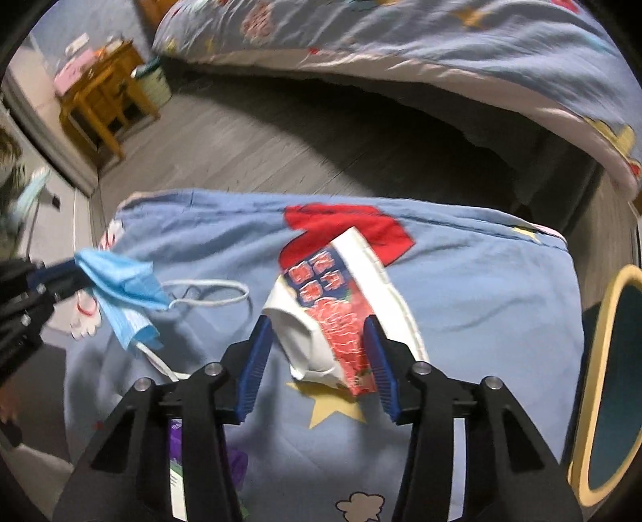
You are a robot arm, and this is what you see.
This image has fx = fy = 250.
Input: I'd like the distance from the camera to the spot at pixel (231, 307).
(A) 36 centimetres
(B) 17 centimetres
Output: B
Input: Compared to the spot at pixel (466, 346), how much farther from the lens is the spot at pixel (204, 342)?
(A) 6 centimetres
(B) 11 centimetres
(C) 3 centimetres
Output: C
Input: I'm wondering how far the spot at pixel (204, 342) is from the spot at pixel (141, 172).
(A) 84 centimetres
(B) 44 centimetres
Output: A
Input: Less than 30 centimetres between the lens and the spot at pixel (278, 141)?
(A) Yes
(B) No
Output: B
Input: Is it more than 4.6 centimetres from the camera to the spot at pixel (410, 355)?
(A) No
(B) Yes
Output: B
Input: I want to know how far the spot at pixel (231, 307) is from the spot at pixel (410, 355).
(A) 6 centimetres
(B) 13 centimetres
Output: B
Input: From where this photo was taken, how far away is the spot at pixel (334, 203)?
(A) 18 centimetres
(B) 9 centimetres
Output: A
